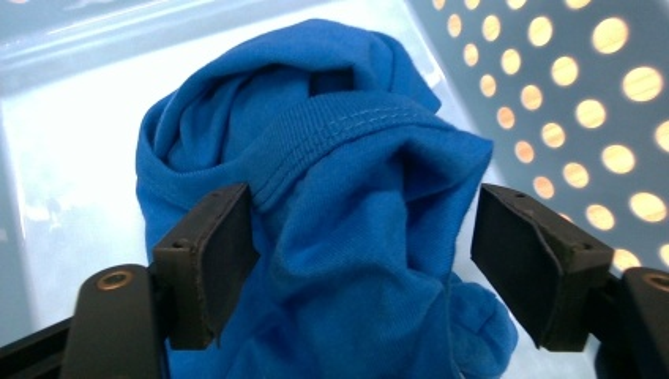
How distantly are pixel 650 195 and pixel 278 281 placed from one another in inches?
4.01

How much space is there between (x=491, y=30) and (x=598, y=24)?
0.040 metres

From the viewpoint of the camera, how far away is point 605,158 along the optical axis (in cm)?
10.1

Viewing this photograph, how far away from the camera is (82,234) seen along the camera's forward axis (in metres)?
0.137

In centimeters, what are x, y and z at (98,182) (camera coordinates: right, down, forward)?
(-9.9, -0.3, 14.3)

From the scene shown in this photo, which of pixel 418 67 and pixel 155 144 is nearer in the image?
pixel 155 144

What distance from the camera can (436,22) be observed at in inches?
6.06

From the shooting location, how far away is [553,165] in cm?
12.0

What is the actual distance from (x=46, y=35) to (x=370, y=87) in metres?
0.167

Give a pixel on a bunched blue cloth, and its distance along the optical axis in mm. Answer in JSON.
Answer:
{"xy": [340, 206], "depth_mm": 67}

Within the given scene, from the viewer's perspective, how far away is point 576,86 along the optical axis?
0.102 metres

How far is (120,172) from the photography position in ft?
0.473

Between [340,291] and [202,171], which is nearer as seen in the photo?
[340,291]

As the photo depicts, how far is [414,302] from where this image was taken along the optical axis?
64mm

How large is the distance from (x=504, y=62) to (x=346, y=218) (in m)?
0.098

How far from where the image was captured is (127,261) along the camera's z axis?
13.5 cm

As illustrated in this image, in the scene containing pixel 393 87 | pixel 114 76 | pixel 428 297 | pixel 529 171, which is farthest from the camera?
pixel 114 76

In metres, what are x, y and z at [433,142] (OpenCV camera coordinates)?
(0.020, -0.010, 0.070)
